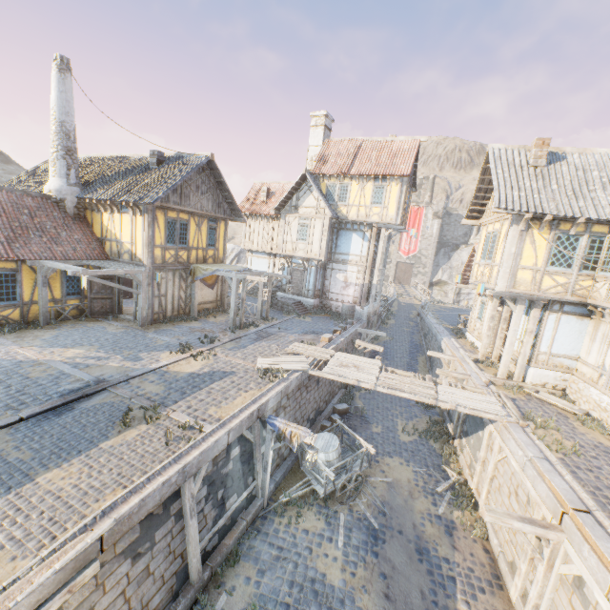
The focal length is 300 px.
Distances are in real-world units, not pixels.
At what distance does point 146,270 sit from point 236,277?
14.0 feet

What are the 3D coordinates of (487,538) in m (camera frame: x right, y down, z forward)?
(5.62, 7.20, 9.38)

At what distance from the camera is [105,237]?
15625 mm

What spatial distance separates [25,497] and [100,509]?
4.78 feet

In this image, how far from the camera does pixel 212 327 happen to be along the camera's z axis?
1633cm

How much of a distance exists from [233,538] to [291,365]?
5631 millimetres

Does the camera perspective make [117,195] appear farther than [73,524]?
Yes

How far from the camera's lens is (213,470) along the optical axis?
7.62 m

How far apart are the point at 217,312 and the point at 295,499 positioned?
12.6 meters

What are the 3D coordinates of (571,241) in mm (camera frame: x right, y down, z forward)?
(9915, -2359, 11352)

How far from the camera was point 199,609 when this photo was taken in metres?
6.76

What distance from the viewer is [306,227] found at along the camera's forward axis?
22359 millimetres

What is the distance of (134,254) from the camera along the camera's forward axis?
1490 cm

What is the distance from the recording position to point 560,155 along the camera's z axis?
41.2 feet

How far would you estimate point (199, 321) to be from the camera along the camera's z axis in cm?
1711

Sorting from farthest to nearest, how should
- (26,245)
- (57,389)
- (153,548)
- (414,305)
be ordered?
(414,305) > (26,245) > (57,389) > (153,548)

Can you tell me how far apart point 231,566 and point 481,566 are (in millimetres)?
6867

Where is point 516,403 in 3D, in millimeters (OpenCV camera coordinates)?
(7922, 3702, 11445)

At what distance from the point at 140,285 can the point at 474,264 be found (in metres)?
16.6

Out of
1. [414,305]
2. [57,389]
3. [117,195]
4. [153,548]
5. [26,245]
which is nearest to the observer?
[153,548]

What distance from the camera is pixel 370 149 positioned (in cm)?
2162

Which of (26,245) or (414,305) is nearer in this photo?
(26,245)

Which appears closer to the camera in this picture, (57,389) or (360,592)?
(360,592)
